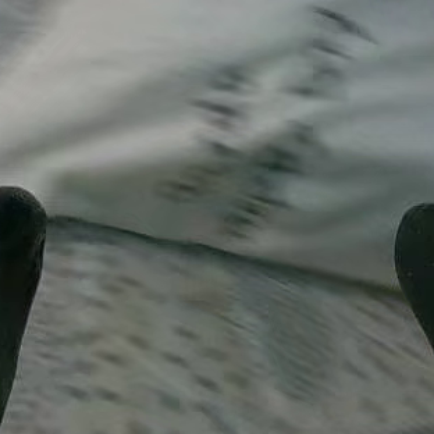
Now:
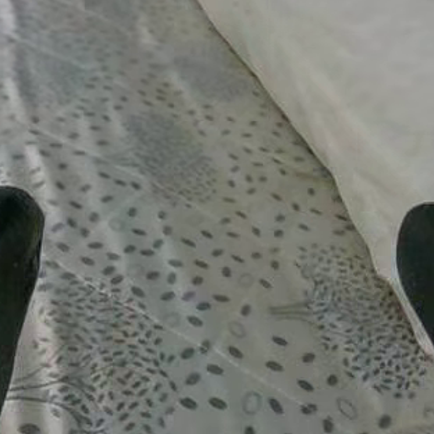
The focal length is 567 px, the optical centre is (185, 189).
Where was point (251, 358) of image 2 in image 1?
[154, 349]
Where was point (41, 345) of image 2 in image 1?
out of view
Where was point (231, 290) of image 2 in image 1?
[144, 272]
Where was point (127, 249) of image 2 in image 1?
hidden
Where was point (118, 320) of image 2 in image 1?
hidden
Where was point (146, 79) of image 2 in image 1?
hidden
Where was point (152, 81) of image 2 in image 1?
hidden
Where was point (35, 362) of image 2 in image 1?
out of view
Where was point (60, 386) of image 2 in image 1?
out of view
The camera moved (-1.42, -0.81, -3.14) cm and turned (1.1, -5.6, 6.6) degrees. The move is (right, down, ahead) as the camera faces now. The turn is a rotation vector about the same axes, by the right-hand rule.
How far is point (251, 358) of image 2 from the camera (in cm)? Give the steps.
Match in image 1: (154, 349)
Lens distortion: small
Corrected for the turn = (154, 349) rotated by (-1.1, 5.6, -6.6) degrees = (229, 360)
Disparity in x = 229 - 251 = -22 px
Pixels from centre = 229 - 185 = 44 px
Depth = (focal length × move right - pixels from centre × move ahead) / disparity = (567 × (-1.42) - 44 × (-3.14)) / (-22) = (-805.14 - (-138.16)) / (-22) = -666.98 / (-22) = 30.3 cm
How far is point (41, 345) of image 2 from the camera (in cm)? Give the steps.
Match in image 1: out of view, so can't triangulate
Estimated depth ≈ 29.1 cm
